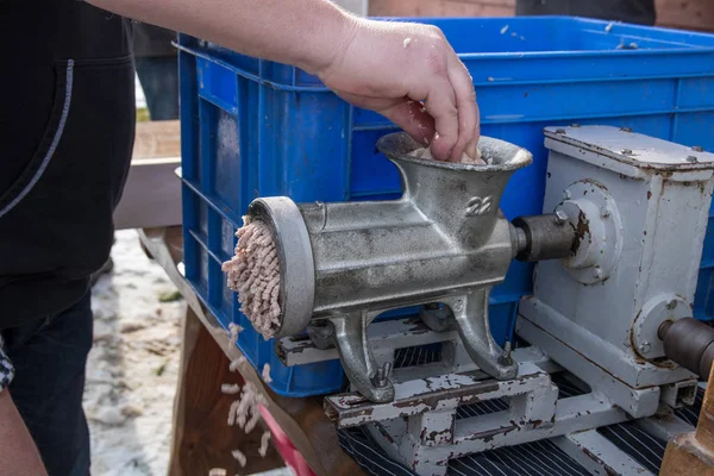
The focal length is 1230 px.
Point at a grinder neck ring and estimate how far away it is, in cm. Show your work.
Position in the image: (289, 261)
Edges: (277, 196), (302, 330)
Span in the image = √((302 − 277)² + (330 − 196)²) = 136 px
Real span ≈ 11.0 cm
Distance from the camera = focal length × real span / span in the image = 1230 × 11.0 / 136 = 99.5 cm
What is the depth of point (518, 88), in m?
1.218
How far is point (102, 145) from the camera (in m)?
1.179
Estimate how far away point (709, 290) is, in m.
1.374
